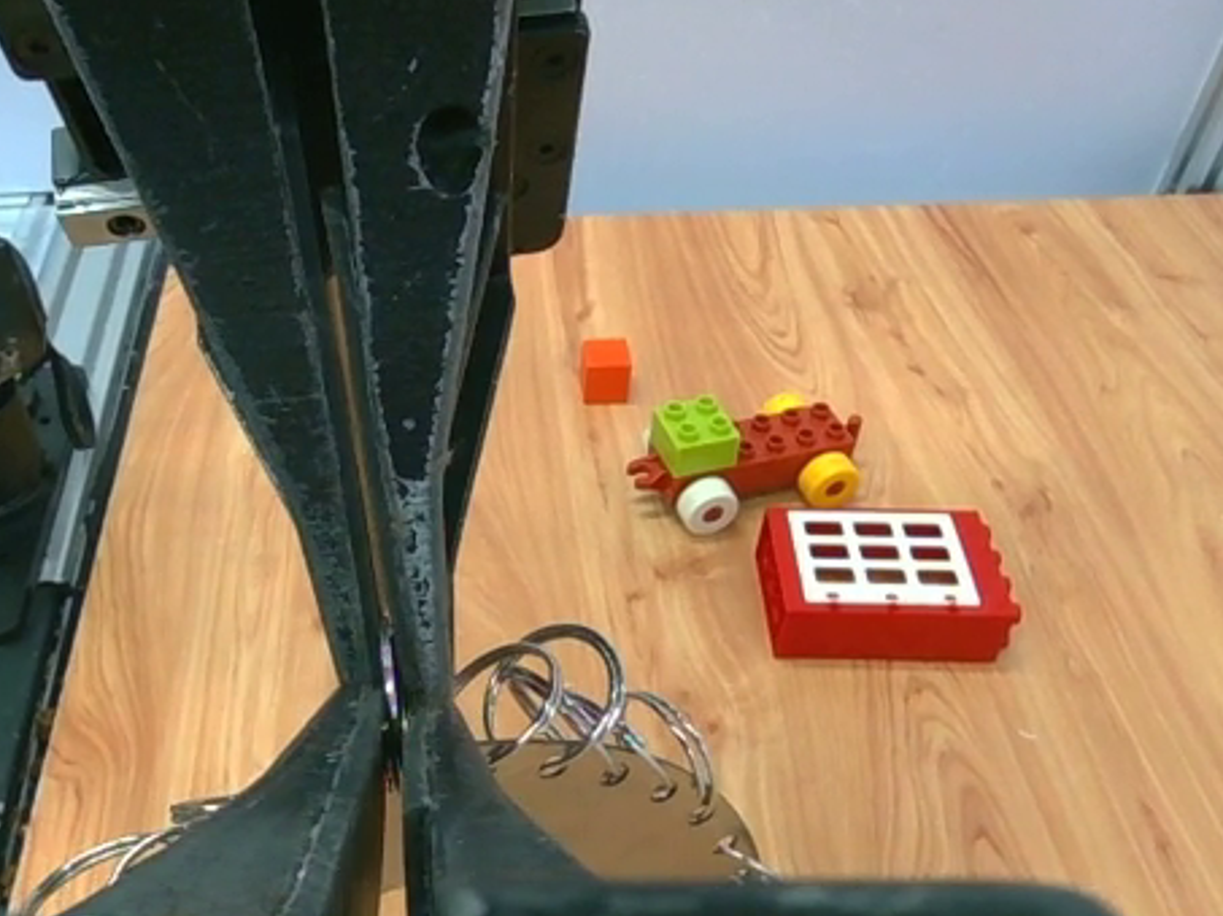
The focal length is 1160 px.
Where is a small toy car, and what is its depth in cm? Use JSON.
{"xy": [792, 455], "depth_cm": 56.2}
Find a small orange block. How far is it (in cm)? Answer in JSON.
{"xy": [608, 360], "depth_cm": 62.3}
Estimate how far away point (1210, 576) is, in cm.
53.7
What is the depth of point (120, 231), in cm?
18.4
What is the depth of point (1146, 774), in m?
0.465
